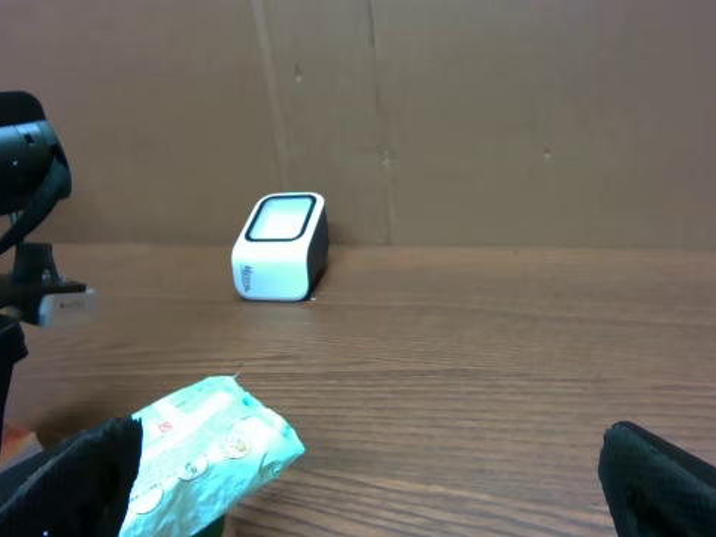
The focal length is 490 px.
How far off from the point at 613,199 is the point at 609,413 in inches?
11.79

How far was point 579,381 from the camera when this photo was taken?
0.368 m

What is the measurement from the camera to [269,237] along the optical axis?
1.774ft

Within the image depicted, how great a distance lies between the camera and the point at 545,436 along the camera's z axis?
1.064 feet

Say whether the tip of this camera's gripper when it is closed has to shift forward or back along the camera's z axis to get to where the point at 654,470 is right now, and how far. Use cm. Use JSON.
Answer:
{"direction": "back", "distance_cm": 1.9}

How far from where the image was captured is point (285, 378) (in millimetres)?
417

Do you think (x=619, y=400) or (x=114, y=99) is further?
(x=114, y=99)

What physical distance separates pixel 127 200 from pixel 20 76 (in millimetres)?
227

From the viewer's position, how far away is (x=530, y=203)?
0.574 meters

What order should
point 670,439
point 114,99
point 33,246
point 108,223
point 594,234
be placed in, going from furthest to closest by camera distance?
point 108,223 > point 114,99 > point 594,234 > point 33,246 > point 670,439

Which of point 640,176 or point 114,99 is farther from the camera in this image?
point 114,99

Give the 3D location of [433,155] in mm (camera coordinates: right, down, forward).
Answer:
(92, -137, 585)

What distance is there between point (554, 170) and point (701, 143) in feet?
0.485

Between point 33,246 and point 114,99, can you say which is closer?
point 33,246

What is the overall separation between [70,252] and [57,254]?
27 mm

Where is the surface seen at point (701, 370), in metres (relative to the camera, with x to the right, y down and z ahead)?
(0.265, 0.079, 0.362)

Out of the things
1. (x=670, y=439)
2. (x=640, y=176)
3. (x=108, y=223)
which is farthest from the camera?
(x=108, y=223)

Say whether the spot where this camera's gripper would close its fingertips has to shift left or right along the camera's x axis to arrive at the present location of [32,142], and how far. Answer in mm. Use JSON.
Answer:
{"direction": "left", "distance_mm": 189}

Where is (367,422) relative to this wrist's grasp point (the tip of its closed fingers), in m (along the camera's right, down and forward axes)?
(0.005, 0.079, 0.262)

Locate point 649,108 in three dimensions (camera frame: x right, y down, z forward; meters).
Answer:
(0.306, -0.168, 0.495)

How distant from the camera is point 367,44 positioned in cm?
55.2

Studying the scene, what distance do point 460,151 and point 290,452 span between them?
44.0 centimetres

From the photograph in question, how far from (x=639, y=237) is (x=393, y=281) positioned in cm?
29.2

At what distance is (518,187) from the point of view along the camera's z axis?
57.0cm

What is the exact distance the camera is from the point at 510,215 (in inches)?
23.10

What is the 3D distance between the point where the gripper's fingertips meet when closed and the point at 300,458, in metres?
0.261

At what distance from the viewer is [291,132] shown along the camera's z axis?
24.67 inches
